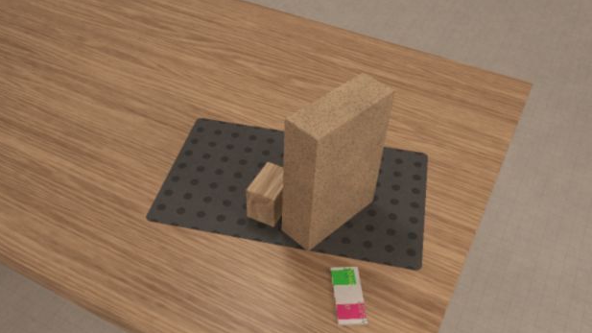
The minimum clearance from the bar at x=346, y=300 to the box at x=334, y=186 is 3.9 cm.
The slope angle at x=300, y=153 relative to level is 90°.
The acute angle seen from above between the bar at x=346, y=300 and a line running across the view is 86°.
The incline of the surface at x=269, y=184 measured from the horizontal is 0°.
